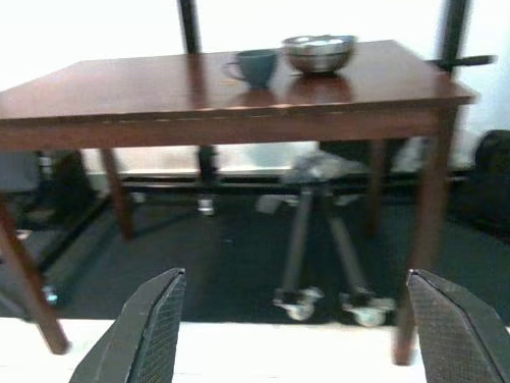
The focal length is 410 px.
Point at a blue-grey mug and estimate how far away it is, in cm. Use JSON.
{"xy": [257, 67], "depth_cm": 80.2}
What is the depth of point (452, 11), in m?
1.270
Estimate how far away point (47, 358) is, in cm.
111.8
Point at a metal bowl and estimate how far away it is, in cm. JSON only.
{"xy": [319, 51], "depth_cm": 81.3}
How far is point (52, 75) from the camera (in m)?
1.085
